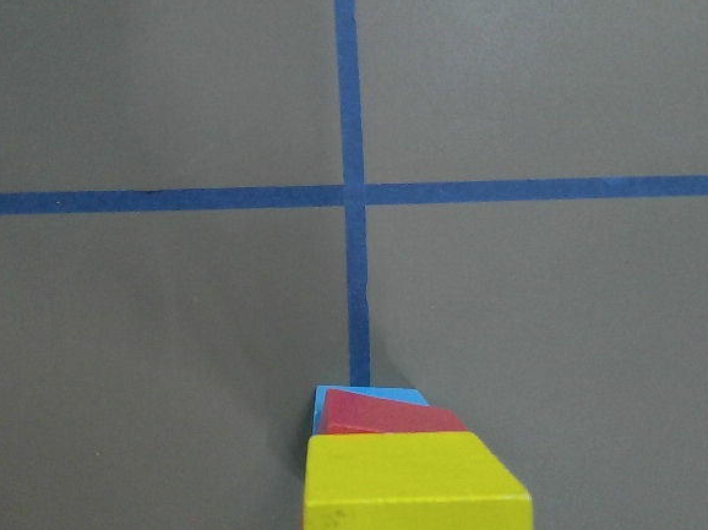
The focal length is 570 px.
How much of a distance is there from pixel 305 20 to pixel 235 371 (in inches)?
6.66

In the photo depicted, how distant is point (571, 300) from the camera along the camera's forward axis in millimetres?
273

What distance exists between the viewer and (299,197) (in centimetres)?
26.9

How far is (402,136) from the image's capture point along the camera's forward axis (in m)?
0.270

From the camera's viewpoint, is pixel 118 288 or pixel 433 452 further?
pixel 118 288

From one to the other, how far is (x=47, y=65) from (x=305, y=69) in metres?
0.120

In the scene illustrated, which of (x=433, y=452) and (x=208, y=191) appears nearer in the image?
(x=433, y=452)

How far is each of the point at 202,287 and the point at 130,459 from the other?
0.087 meters

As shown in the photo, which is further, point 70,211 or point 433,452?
point 70,211

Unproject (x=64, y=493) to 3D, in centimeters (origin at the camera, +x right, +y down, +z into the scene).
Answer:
(-13.5, 10.6, 26.5)

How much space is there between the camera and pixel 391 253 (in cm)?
27.0

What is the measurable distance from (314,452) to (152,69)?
0.200m

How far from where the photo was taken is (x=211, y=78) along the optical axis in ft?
0.877

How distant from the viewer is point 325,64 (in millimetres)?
269

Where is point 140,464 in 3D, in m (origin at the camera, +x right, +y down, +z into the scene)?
(-0.100, 0.093, 0.266)

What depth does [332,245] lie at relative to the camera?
0.883ft

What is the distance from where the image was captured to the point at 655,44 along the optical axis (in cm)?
27.4

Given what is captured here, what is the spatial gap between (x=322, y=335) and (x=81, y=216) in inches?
4.93

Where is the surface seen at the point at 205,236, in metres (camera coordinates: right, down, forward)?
(-0.070, -0.013, 0.267)

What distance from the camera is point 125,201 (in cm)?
26.6

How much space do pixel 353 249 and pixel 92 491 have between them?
166 mm
